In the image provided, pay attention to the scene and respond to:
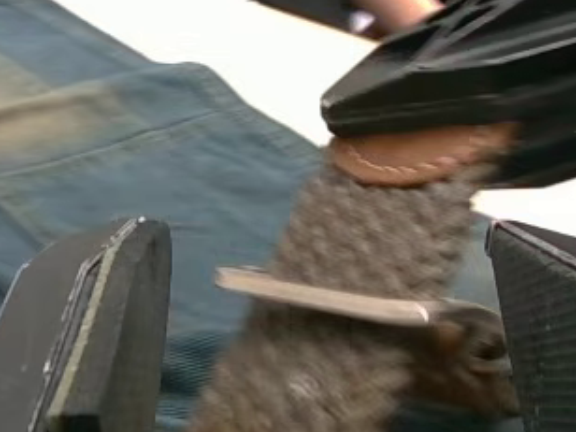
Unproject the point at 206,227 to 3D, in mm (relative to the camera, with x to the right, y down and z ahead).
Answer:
(-38, 5, 335)

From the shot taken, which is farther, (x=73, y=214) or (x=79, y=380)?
(x=73, y=214)

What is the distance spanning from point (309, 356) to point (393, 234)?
0.026 metres

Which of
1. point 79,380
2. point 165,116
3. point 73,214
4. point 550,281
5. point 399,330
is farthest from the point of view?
point 165,116

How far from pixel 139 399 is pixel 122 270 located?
0.52 inches

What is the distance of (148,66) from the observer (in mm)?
473

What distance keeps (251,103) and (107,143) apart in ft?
0.414

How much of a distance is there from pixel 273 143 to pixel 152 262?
330mm

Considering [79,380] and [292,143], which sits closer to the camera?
[79,380]

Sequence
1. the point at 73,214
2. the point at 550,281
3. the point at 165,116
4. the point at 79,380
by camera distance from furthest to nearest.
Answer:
the point at 165,116, the point at 73,214, the point at 550,281, the point at 79,380

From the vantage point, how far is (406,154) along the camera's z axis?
134mm

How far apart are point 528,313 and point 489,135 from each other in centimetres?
5.3

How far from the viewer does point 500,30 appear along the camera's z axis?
13.0cm

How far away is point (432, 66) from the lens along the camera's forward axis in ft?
0.426

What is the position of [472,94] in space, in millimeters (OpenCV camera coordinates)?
(33, -22, 132)

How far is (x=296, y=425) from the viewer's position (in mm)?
121

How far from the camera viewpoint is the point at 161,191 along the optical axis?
1.143 ft

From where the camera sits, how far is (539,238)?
0.088 m

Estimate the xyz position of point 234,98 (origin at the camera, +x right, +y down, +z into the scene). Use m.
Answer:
(-0.033, -0.071, 0.444)

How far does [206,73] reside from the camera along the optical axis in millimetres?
460

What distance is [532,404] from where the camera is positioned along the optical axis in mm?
86

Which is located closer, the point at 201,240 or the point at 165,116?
the point at 201,240

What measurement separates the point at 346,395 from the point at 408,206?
3.4cm
